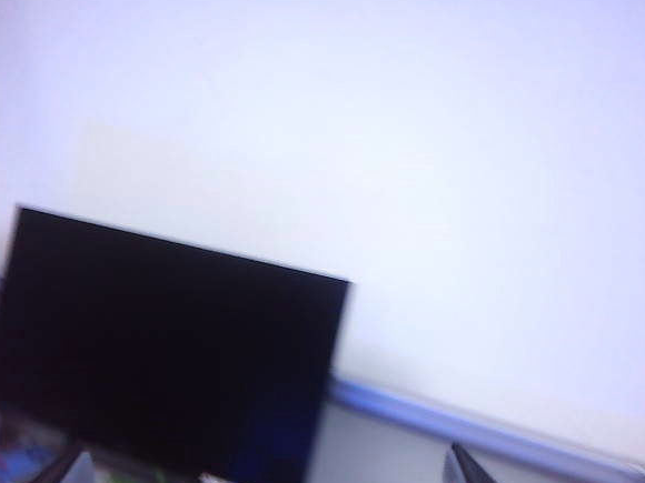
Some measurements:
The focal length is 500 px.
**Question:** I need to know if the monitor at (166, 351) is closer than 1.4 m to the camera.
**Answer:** yes

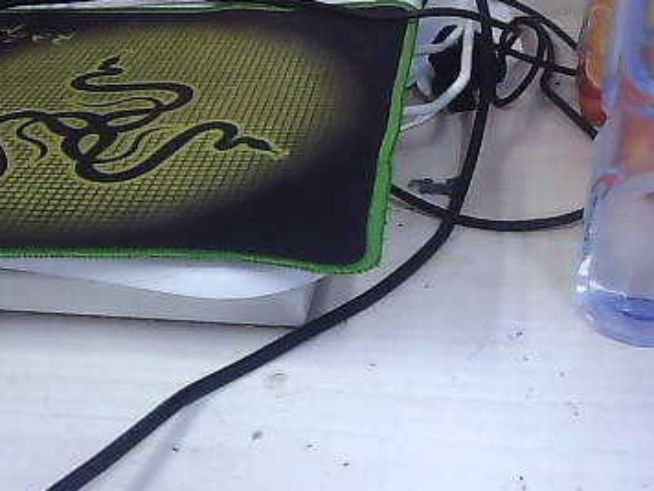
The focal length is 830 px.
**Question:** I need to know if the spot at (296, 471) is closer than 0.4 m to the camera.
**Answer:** yes

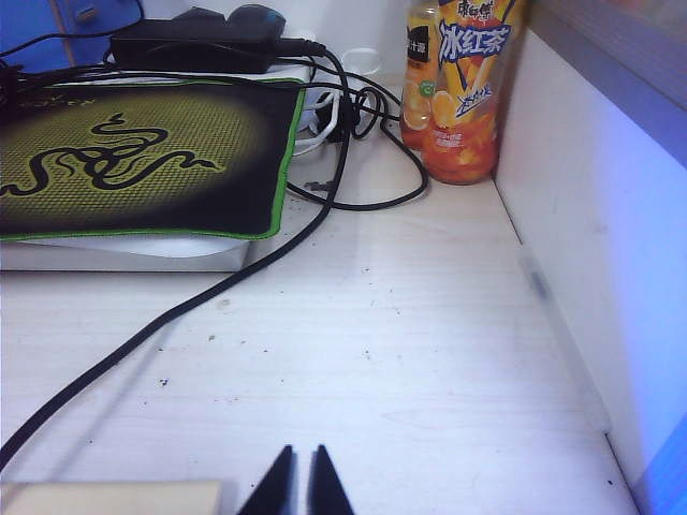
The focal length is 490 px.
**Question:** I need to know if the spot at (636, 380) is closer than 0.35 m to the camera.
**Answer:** yes

